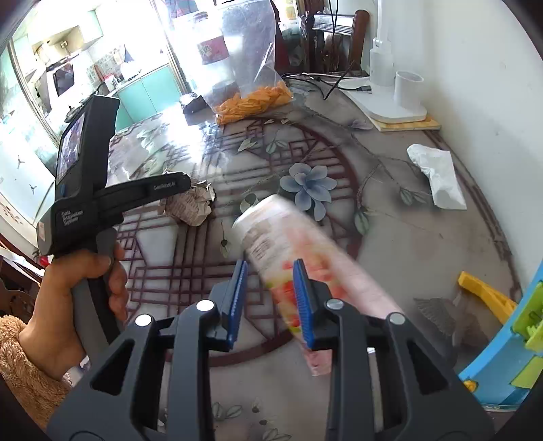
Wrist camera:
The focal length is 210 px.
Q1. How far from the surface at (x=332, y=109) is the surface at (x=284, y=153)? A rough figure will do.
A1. 162 mm.

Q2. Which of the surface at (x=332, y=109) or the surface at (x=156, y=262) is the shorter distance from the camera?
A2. The surface at (x=156, y=262).

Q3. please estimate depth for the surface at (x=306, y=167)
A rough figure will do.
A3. 278 mm.

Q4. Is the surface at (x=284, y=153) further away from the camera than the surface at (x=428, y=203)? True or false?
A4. True.

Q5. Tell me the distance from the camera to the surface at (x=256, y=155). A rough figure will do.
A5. 313 mm.

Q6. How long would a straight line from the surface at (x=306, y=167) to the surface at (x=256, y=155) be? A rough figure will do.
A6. 84 mm.

